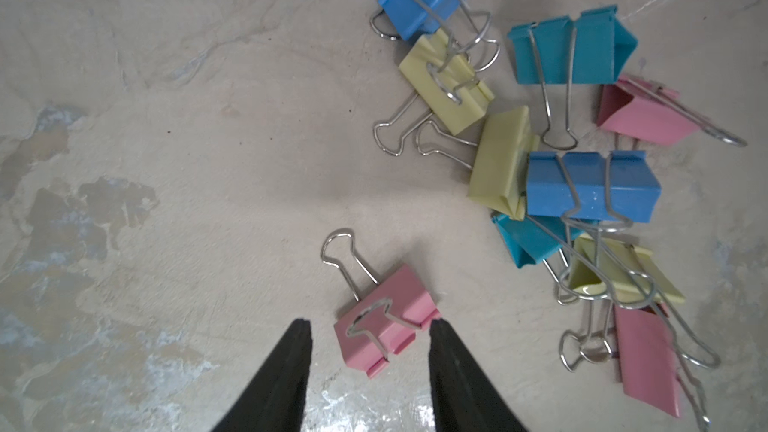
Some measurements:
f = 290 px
<question>sideways + vertical offset from gripper axis to the loose binder clips located at (583, 187)
In mm, please. Answer in JSON. Use signs: + is right and up.</question>
<answer>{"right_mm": 100, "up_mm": 21}</answer>
<question>Exercise: find the lateral displacement from the fingertips to the pink clip located at (385, 317). In mm, please. Answer in JSON. Count right as positive.</question>
<answer>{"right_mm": 6}</answer>
<question>How far is the loose binder clips located at (583, 187) in front of your fingers, counting only the gripper's forward direction? In mm, please. Answer in JSON.</question>
<answer>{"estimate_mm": 60}</answer>
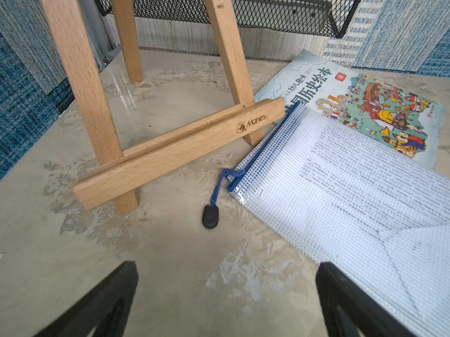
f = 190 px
<question>sideways + vertical offset from gripper axis to the wooden easel located at (172, 151)
In mm, please. Answer in JSON. Positive means right and up.</question>
<answer>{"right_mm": -44, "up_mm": 31}</answer>
<question>How far is the wooden easel located at (172, 151) in front of your fingers, counting only the gripper's forward direction? In mm, please. Answer in JSON.</question>
<answer>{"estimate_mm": 70}</answer>
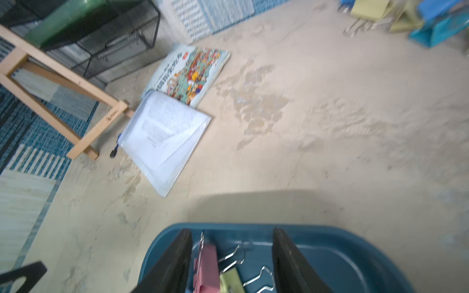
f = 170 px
<question>sideways + vertical offset from gripper axis to the pink clip located at (206, 264)
In mm, please. Answer in JSON. Count right and up as positive.</question>
<answer>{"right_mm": -31, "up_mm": -116}</answer>
<question>How far is the pink clip located at (206, 264) in front of your fingers, counting only the gripper's forward direction? In mm, please. Answer in JSON.</question>
<answer>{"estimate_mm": 52}</answer>
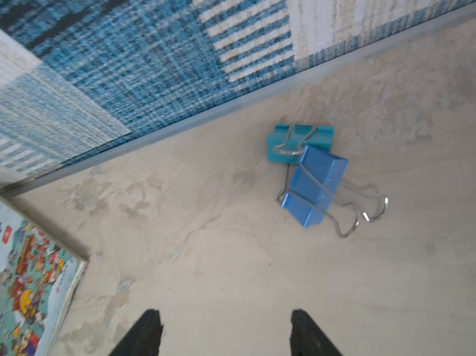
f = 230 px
<question>sideways + vertical offset from gripper axis to the blue clip located at (314, 184)
In mm, please. Answer in JSON. Count right and up as positive.</question>
<answer>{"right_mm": 63, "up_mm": 19}</answer>
<question>How far is the teal clip located at (299, 141) in front of your fingers, counting only the gripper's forward direction? In mm, please. Answer in JSON.</question>
<answer>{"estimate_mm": 124}</answer>
